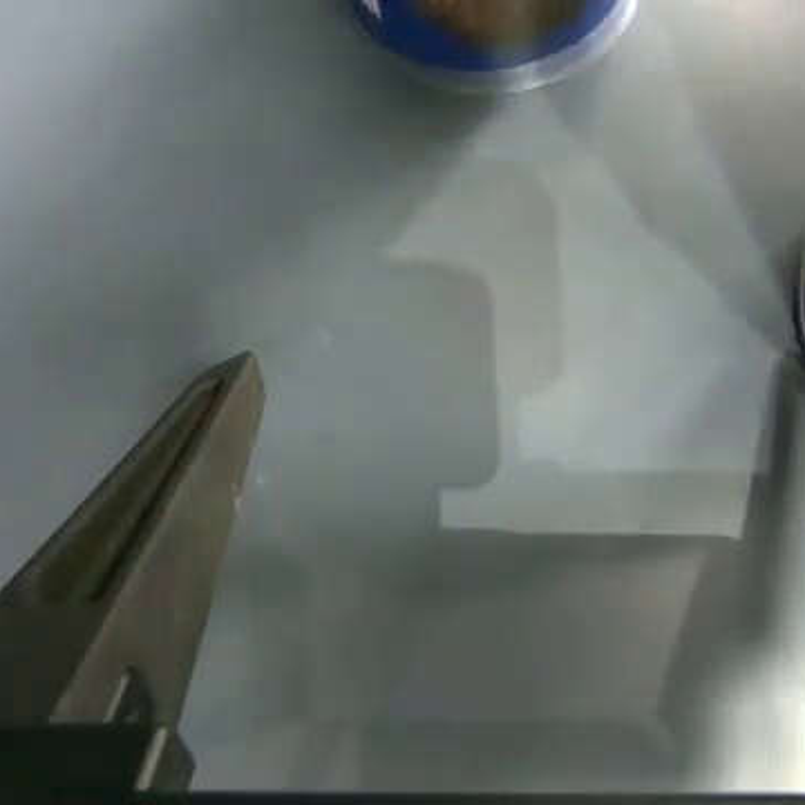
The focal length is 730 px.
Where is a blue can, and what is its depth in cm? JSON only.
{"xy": [488, 45], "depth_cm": 15.4}
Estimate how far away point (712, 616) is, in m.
0.126
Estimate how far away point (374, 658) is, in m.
0.127
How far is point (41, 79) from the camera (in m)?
0.160
